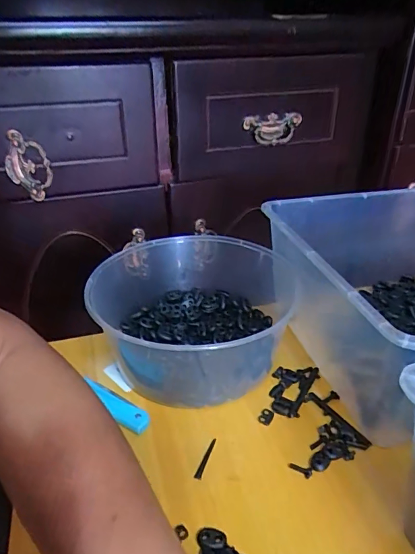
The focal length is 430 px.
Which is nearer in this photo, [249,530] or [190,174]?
[249,530]

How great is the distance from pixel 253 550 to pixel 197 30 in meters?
0.553

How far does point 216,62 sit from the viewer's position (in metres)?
0.567

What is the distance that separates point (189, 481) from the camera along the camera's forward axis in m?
0.364

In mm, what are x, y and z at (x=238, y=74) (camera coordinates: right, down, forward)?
(43, -286, 601)

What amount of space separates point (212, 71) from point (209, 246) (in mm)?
247

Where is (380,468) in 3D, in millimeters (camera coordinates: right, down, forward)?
(152, 168, 373)

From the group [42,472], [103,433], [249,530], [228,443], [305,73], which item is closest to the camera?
[42,472]

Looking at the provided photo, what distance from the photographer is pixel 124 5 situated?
46.4 cm

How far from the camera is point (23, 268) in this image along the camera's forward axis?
1.981 ft

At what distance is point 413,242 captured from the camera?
632 mm

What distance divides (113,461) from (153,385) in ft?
0.633

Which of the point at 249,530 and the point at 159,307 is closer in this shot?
the point at 249,530

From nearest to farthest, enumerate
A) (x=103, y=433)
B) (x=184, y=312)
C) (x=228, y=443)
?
1. (x=103, y=433)
2. (x=228, y=443)
3. (x=184, y=312)

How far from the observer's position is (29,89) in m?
0.507

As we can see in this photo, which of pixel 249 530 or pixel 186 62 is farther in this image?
pixel 186 62

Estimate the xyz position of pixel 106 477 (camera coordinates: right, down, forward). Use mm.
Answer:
(-56, 111, 236)

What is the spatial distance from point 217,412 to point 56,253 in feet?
1.117

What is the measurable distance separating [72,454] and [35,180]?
411 mm

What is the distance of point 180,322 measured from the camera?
51.6 centimetres

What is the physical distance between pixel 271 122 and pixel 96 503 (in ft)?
1.778

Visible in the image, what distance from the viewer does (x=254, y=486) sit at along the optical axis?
0.359 metres

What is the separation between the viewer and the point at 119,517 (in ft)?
0.734
